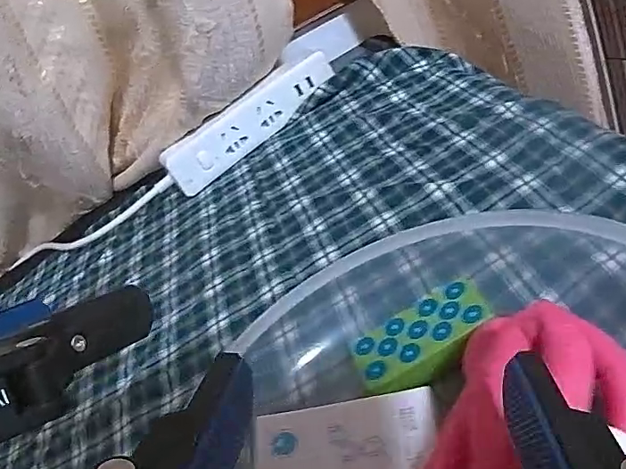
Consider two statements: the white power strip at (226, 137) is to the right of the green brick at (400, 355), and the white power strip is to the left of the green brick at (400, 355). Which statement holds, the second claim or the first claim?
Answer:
the second claim
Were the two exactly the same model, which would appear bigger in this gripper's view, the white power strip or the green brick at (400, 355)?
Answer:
the green brick
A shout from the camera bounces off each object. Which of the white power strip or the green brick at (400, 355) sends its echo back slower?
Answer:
the white power strip
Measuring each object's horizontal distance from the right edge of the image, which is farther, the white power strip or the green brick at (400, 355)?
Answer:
the white power strip
